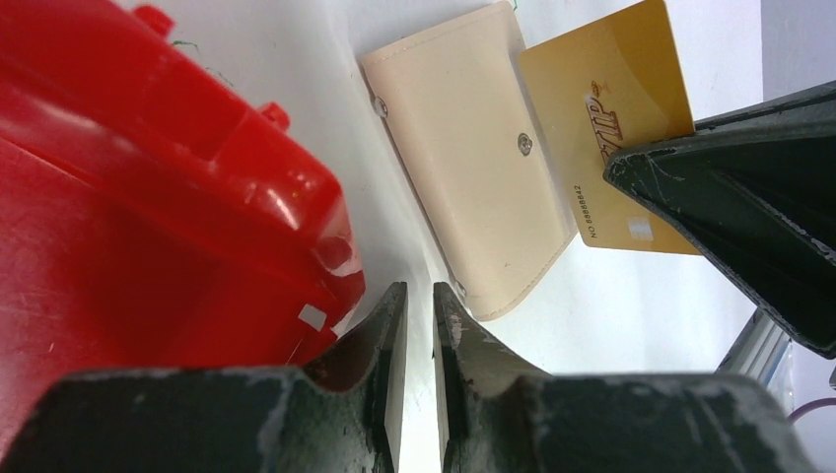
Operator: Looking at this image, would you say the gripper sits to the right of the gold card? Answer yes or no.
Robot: No
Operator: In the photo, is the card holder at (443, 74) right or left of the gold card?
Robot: Left
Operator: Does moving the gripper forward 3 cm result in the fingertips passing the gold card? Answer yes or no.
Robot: No
